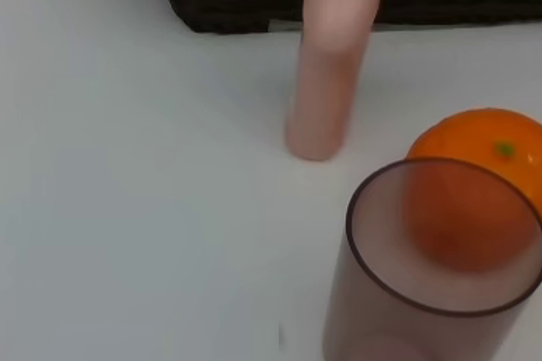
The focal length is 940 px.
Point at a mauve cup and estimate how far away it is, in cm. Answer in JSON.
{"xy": [415, 329], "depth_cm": 32.8}
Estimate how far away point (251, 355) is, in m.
0.42
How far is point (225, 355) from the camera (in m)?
0.42
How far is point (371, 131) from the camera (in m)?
0.50
